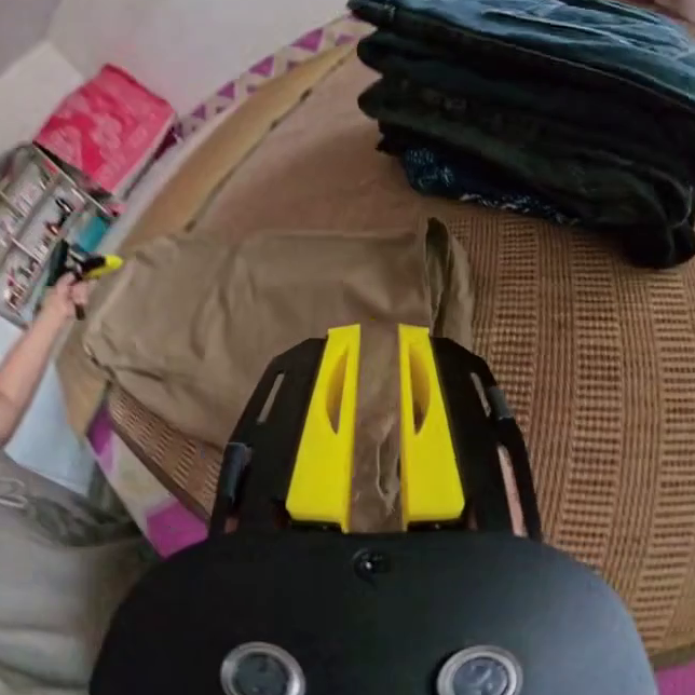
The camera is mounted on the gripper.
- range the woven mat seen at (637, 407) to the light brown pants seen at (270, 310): 423 millimeters
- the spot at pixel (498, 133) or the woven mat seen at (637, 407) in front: the woven mat seen at (637, 407)
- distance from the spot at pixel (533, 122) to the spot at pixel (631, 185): 107 millimeters
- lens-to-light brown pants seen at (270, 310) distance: 415 millimeters
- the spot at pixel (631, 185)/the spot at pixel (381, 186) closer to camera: the spot at pixel (631, 185)
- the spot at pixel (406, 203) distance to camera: 379 millimeters
